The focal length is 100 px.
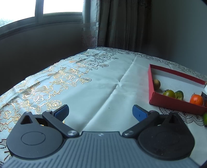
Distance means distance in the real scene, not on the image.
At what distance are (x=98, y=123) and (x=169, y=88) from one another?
9.36 inches

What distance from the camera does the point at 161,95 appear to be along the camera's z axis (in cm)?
17.0

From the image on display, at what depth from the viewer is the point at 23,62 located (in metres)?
0.55

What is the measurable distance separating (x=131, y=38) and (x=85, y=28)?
0.47 metres

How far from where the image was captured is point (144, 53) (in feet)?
3.96

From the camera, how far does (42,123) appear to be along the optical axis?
82 mm

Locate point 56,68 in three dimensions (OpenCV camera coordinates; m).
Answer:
(-0.168, -0.050, 0.333)

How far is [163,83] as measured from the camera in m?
0.27

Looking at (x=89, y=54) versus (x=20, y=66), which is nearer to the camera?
(x=89, y=54)

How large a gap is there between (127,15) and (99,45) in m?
0.41

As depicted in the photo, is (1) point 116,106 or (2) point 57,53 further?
(2) point 57,53

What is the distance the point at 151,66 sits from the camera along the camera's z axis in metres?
0.32

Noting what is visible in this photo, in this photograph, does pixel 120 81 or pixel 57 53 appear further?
pixel 57 53

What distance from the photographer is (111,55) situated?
47.6 cm

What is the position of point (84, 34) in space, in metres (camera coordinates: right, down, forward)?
(-0.135, -0.382, 0.702)

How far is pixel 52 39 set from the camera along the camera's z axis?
633 mm

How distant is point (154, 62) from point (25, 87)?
55.2 cm
